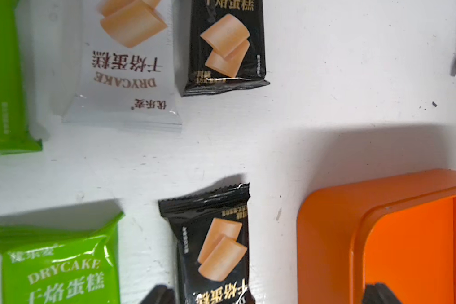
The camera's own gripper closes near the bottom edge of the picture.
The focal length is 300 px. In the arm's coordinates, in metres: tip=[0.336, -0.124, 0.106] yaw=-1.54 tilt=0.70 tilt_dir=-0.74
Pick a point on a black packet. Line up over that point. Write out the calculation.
Black packet: pixel (213, 267)
Where the gripper would land: (197, 226)
Gap right in the picture: about 0.009 m
Gap up in the picture: about -0.022 m
Picture right, in the arm's axes = (cos(yaw), sin(yaw)) = (cos(-1.54), sin(-1.54)) = (0.031, -1.000)
Picture up, in the arm's axes = (-sin(yaw), cos(yaw)) = (1.000, 0.031)
Move = gap right * picture right + gap up * picture up = 0.009 * (0.031, -1.000) + (-0.022) * (1.000, 0.031) = (-0.022, -0.010) m
New position = tip + move = (0.336, -0.124) + (-0.022, -0.010) = (0.314, -0.134) m
Distance to move = sqrt((-0.022)^2 + (-0.010)^2) = 0.024 m
Lined up to begin with (within 0.02 m)? 0.024 >= 0.02, so no
